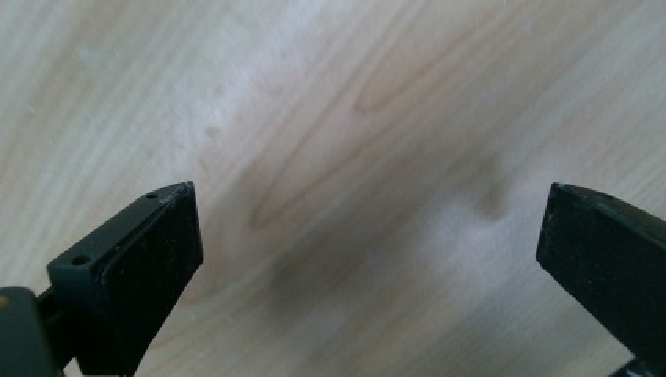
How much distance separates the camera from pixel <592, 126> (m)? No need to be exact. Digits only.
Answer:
0.10
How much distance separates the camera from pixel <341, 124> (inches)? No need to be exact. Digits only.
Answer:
4
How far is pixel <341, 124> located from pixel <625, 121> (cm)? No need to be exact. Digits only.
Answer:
8
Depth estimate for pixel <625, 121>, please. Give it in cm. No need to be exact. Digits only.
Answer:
10
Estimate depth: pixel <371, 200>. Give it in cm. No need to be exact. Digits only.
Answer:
11
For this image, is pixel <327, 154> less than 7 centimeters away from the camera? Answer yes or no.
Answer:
no
